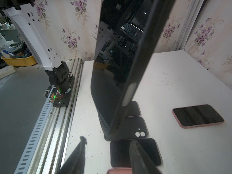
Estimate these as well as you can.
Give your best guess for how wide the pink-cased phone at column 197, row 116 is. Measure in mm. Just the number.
81
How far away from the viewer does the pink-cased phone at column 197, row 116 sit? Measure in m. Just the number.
0.367
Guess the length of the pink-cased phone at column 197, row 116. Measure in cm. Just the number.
15.6
